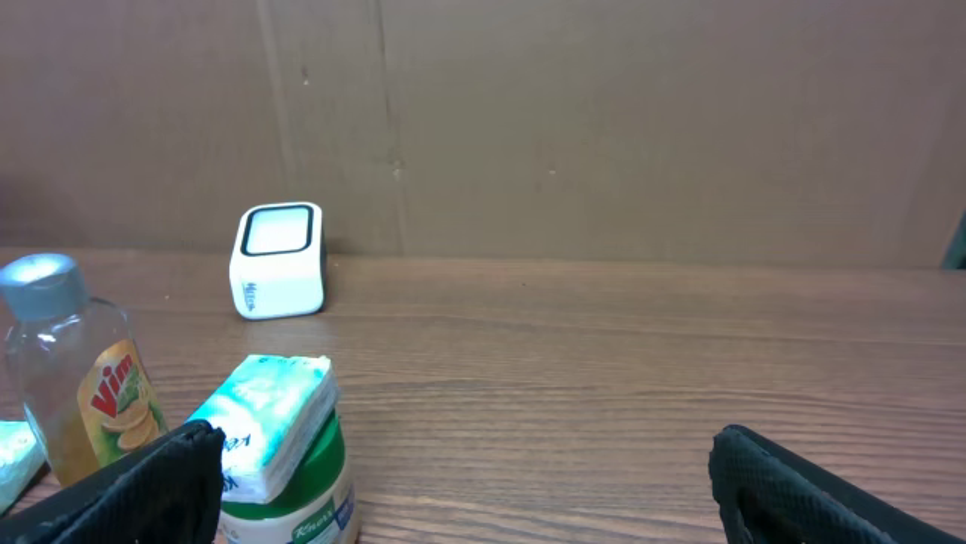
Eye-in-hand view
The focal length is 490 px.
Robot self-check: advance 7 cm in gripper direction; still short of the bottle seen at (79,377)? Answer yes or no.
yes
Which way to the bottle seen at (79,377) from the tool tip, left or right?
left
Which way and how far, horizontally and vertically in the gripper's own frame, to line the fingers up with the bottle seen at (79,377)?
left 20.9 cm; down 8.4 cm
